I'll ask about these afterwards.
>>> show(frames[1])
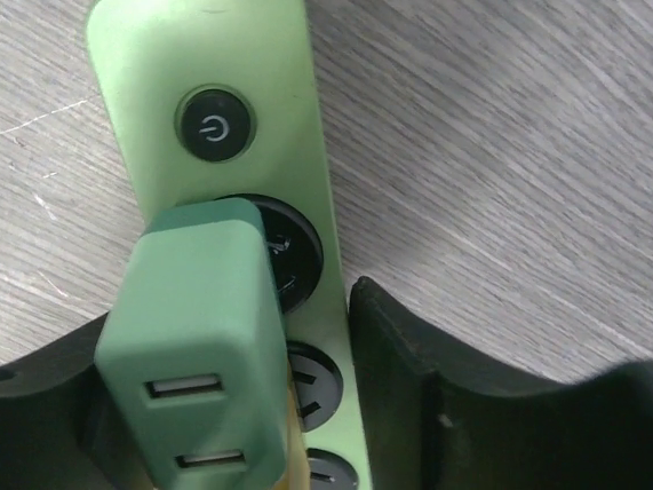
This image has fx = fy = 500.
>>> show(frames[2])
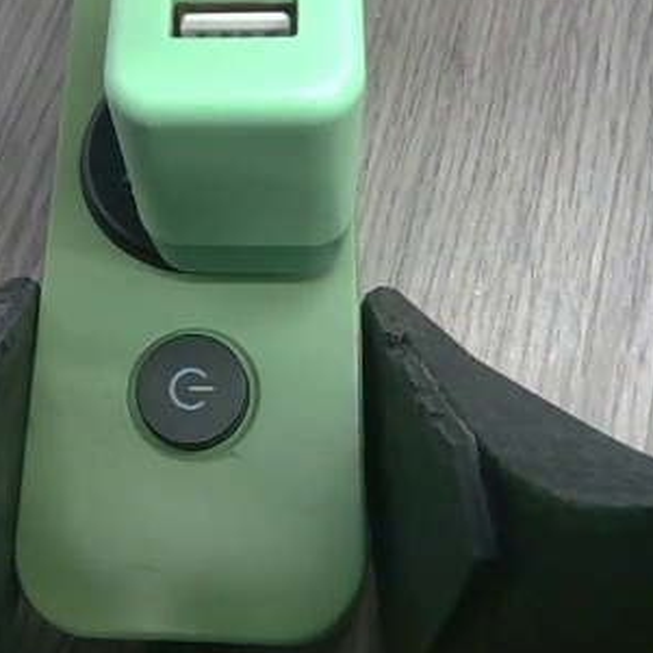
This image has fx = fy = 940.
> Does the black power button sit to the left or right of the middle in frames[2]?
left
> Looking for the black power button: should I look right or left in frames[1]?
left
